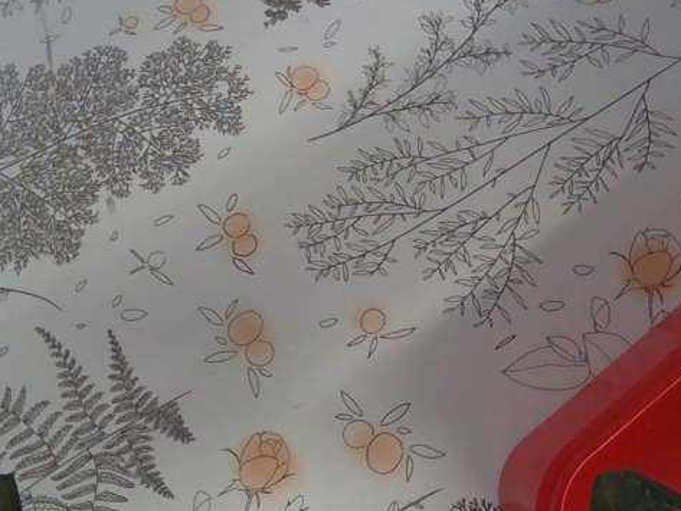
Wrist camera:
Of the spot at (5, 125) and the spot at (326, 350), the one in front from the camera's view is the spot at (326, 350).
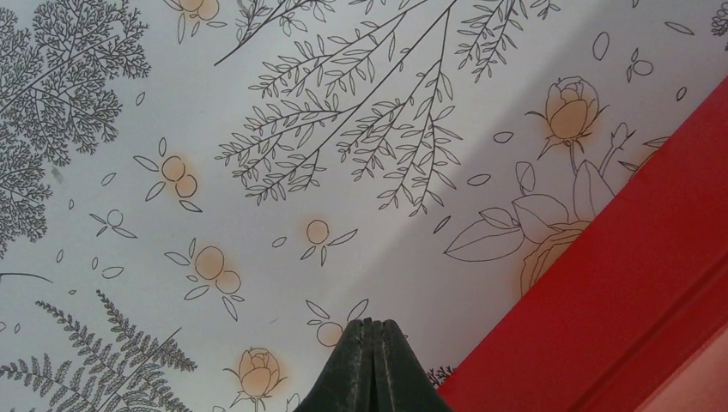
Of the spot at (314, 65) and the spot at (22, 229), the one in front from the camera's view is the spot at (314, 65).
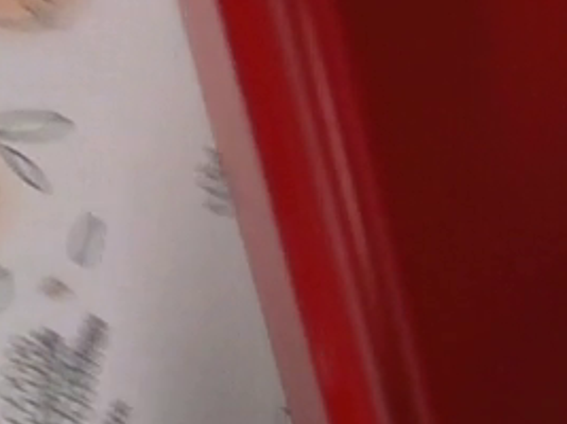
Of the spot at (457, 22) and the spot at (332, 219), the one in front from the camera's view is the spot at (332, 219).
